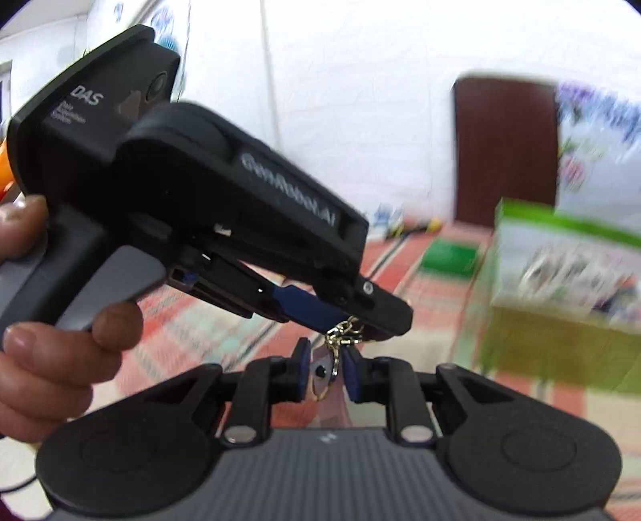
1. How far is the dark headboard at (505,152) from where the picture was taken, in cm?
36.2
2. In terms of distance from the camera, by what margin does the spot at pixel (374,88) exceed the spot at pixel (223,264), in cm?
29.4
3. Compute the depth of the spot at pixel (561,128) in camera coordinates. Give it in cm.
28.8
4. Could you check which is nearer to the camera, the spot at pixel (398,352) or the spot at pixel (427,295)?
spot at pixel (398,352)
